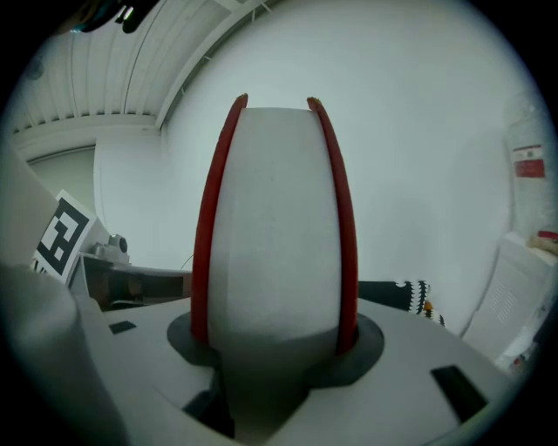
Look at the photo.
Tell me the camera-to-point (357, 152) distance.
16.3 in from the camera.
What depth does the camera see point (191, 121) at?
Looks like 37.7 in.
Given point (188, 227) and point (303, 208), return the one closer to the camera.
Point (303, 208) is nearer the lens.
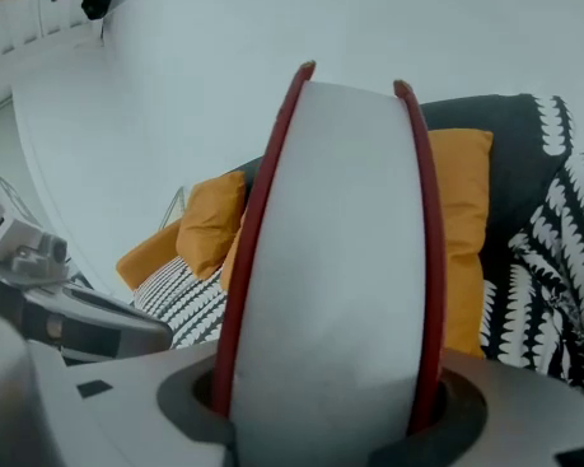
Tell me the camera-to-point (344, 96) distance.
3.6 in from the camera.
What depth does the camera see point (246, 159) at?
Looks like 29.2 in.
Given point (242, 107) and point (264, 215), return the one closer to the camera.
Point (264, 215) is nearer the lens.
